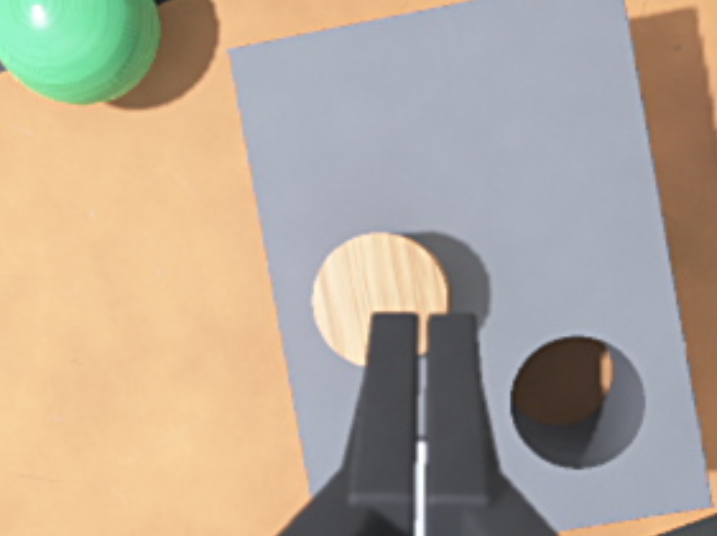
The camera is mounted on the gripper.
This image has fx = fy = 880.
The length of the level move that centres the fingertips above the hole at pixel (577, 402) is 58 millimetres.
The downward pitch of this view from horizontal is 82°.
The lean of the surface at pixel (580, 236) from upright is 90°.
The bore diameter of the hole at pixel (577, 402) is 48 millimetres.
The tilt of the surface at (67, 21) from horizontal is 23°.
